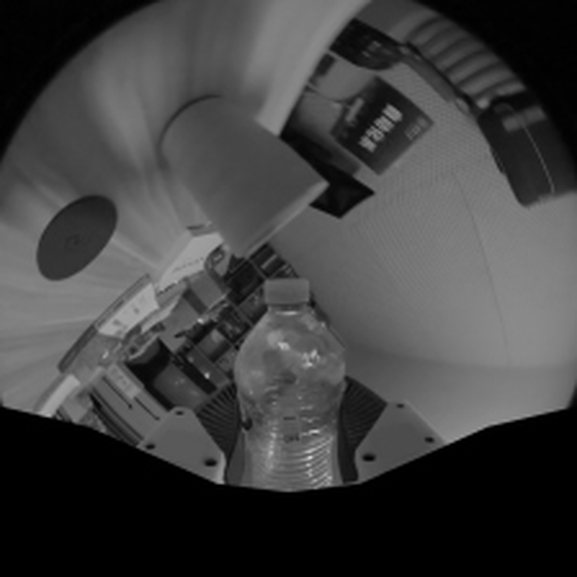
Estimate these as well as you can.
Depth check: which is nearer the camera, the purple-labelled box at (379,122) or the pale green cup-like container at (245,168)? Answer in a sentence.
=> Comparing the purple-labelled box at (379,122) with the pale green cup-like container at (245,168), the nearer to the camera is the pale green cup-like container.
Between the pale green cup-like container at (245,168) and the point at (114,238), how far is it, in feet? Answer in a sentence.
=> A straight line from the point at (114,238) to the pale green cup-like container at (245,168) would be 0.6 feet long.
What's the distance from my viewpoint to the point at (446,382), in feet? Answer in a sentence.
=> In this image, the depth of the point at (446,382) is roughly 5.8 feet.
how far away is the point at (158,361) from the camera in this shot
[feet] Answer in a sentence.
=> The distance from the camera to the point at (158,361) is 9.8 feet.
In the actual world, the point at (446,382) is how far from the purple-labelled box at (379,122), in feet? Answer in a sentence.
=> As the crow flies, the point at (446,382) to the purple-labelled box at (379,122) is 8.0 feet.
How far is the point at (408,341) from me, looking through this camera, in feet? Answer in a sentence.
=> The range from the camera to the point at (408,341) is 7.8 feet.
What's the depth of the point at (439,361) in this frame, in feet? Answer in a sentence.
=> The depth of the point at (439,361) is 6.8 feet.
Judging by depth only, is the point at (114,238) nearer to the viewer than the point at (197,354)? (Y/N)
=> Y
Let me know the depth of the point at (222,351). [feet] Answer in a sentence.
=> The camera is separated from the point at (222,351) by 10.4 feet.
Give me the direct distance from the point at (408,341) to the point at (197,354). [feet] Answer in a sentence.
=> As the crow flies, the point at (408,341) to the point at (197,354) is 9.8 feet.
